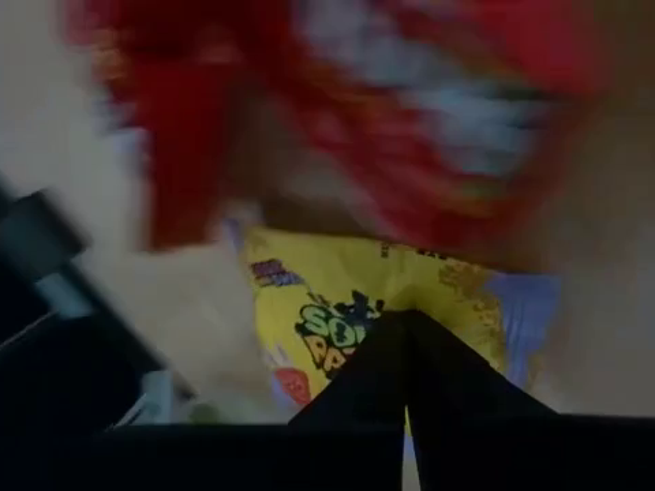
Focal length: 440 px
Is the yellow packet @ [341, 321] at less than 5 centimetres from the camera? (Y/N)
N
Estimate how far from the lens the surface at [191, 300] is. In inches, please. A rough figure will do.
6 inches
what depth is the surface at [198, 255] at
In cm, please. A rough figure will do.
13 centimetres
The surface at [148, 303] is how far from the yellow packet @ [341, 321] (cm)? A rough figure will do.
8 centimetres
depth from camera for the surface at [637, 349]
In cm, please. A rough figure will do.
8 centimetres
